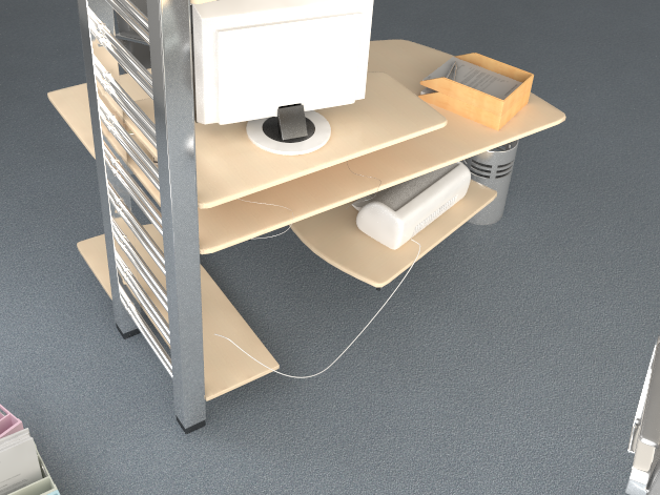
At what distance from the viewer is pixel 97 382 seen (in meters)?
3.10

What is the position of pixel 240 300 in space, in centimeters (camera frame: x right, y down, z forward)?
(-33, 19, 343)

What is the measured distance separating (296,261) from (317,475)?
3.18 ft

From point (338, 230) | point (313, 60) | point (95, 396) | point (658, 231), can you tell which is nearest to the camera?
point (313, 60)

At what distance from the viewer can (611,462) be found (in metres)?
2.97

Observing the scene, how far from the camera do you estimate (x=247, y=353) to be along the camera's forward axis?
114 inches

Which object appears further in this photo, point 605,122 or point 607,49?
point 607,49

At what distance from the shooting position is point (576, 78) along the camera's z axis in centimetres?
479

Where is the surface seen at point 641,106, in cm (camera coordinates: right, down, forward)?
(156, -70, 462)

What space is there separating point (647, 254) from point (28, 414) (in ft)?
7.90

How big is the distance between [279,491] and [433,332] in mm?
854

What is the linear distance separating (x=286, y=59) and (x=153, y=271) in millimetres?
1103

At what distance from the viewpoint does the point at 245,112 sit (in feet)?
8.53

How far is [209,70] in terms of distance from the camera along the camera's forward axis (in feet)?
8.16

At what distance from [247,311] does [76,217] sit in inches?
34.2

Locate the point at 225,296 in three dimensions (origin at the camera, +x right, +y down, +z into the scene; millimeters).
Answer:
(-361, 169, 3240)

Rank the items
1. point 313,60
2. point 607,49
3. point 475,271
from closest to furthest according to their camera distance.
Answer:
point 313,60 < point 475,271 < point 607,49

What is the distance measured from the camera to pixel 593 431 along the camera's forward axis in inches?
121

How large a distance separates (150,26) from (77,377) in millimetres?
1448

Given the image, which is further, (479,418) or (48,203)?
(48,203)

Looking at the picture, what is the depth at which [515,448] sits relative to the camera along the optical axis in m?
2.99

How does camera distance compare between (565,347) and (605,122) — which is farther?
(605,122)

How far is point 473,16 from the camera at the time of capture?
527cm
